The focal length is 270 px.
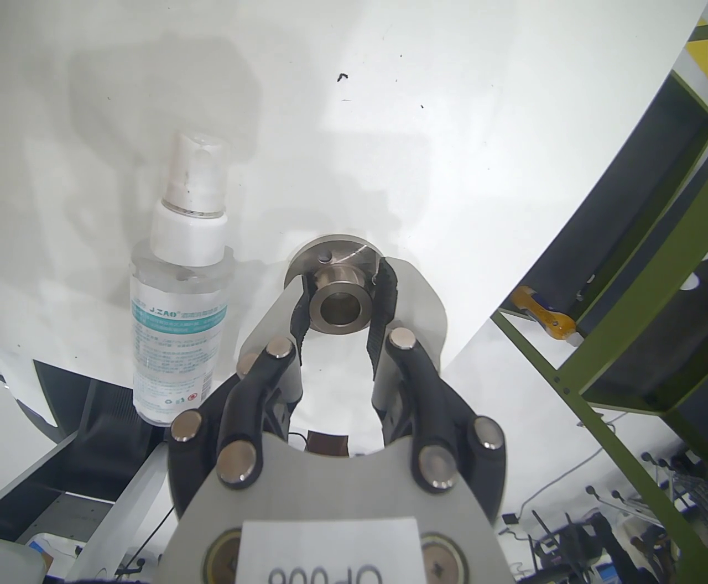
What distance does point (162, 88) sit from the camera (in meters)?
0.096

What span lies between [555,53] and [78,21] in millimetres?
183

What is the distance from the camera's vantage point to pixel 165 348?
11.1 cm

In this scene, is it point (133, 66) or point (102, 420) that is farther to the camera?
point (102, 420)

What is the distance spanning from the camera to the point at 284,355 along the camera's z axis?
7.9 centimetres

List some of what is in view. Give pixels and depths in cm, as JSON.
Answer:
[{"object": "spray bottle", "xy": [177, 311], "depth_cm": 10.4}]

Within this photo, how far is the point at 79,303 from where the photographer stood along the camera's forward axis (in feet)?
0.463

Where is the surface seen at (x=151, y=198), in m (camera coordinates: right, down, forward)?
(-0.086, -0.038, 0.117)

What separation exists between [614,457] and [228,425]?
23.65 inches

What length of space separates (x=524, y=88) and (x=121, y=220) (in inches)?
7.34

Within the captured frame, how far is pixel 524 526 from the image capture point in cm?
182.5

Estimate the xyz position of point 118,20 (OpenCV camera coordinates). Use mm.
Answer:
(-81, -96, 84)

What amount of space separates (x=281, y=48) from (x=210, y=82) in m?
0.030

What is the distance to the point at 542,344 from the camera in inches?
41.04

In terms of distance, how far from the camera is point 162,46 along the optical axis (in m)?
0.089

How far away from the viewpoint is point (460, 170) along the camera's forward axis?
0.383 feet

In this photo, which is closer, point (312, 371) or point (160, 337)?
point (160, 337)
